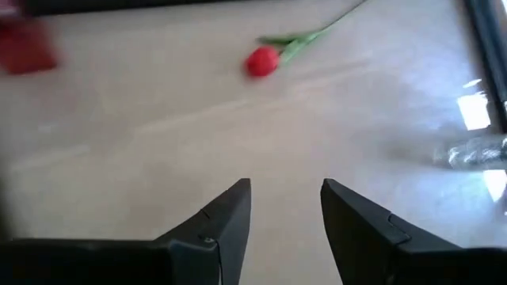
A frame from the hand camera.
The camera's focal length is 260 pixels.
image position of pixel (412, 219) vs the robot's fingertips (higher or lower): lower
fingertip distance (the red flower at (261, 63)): 26.4 cm
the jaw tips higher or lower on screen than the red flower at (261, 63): lower
